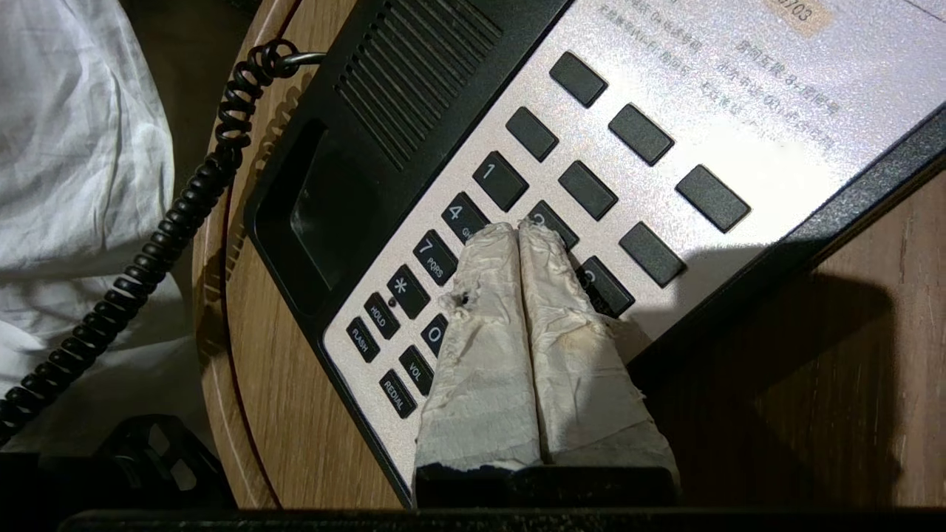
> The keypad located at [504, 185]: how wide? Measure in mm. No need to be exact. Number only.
10
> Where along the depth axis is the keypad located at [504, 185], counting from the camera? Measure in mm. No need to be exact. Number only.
133
